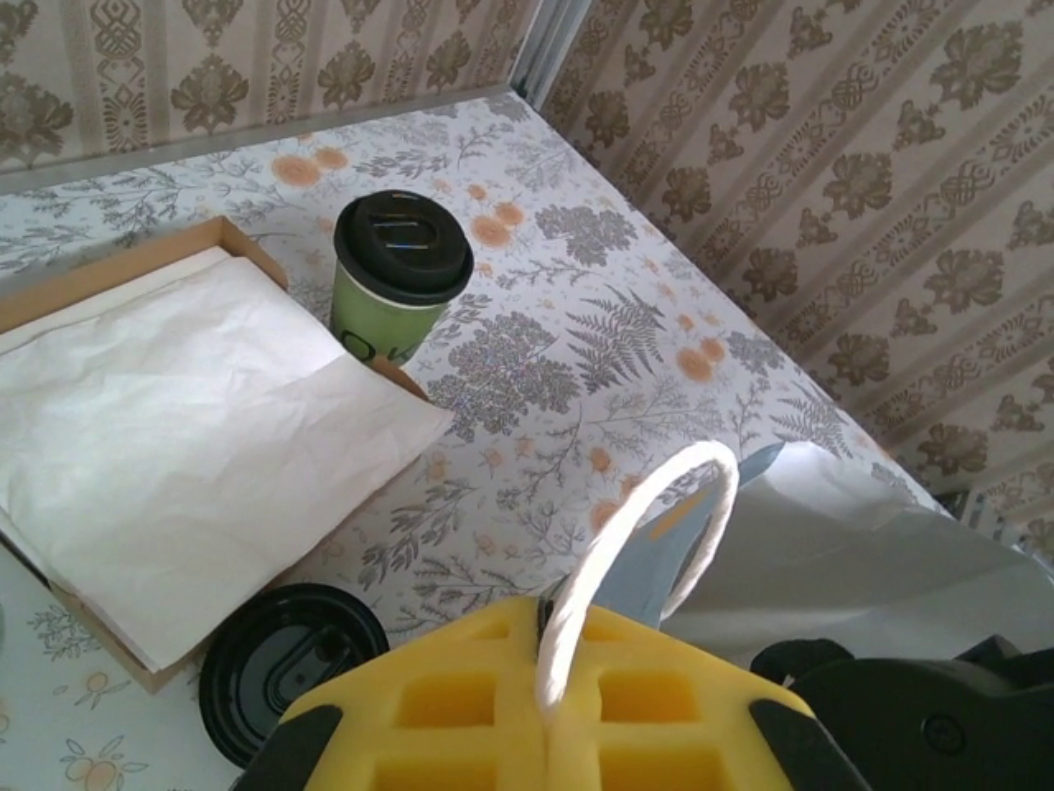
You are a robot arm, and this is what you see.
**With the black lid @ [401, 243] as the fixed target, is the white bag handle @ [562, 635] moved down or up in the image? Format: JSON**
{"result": "up"}

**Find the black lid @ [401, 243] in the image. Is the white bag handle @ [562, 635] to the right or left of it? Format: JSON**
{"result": "right"}

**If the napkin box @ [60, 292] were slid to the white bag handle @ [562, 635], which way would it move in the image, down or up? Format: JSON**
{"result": "down"}

